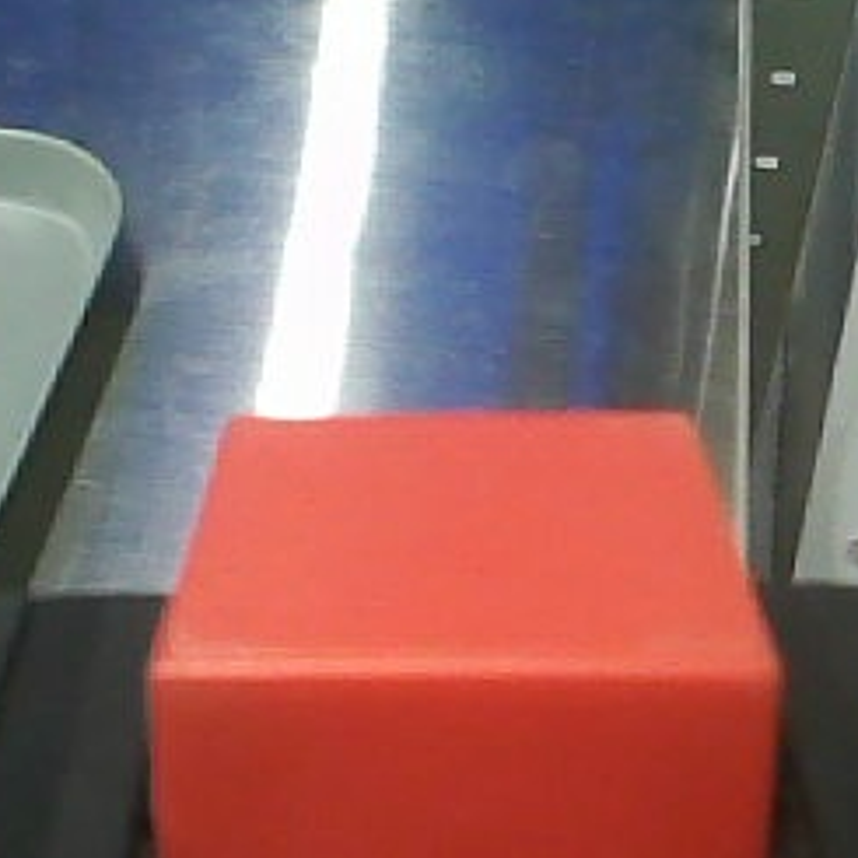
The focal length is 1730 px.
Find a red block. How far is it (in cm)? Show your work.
Position in the image: (467, 681)
Edge pixels: (155, 775), (772, 775)
Apparent size = 772 - 155 = 617 px
True size ~ 3.1 cm
Depth = focal length * true size / apparent size = 1730 * 3.1 / 617 = 8.7 cm
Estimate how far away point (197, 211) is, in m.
0.42
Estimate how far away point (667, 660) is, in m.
0.09
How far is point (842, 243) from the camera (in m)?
0.91
